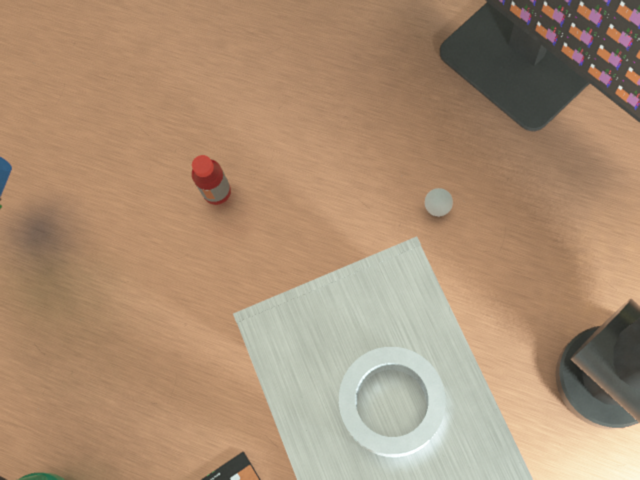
### Say whether pixel (431, 416) is located less than 43 in from the camera that shot this.
Yes

### Is pixel (330, 462) nearer than 20 in to the camera or not?
No

### Estimate how far from the lens the bottle at (210, 180) is. In inches, please. Just the number.
46.5

### What's the camera depth reading for the ball at (438, 202), in inches? Just the number.
46.7

### Work out how far pixel (389, 233) is from the camera's viewpoint. In inches, please. Just the number.
48.1

### I want to know how far the ball at (438, 202) is from pixel (330, 462). In inches, please. Just the number.
18.8

### Depth estimate for pixel (517, 47), please. In inches, please. Just the number.
50.2

### Are the camera and pixel (435, 193) separated by more than 20 in?
Yes

